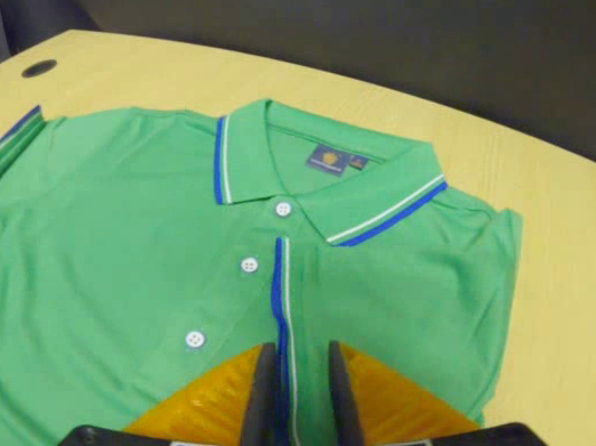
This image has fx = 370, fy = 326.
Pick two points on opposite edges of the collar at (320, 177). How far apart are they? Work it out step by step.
True size ≈ 15.5 cm
Edge pixels: (215, 148), (420, 205)
Size in the image = √((420 - 215)² + (205 - 148)²) = 213 px
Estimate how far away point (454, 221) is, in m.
0.236
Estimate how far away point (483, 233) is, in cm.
22.3
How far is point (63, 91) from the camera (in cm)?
34.3
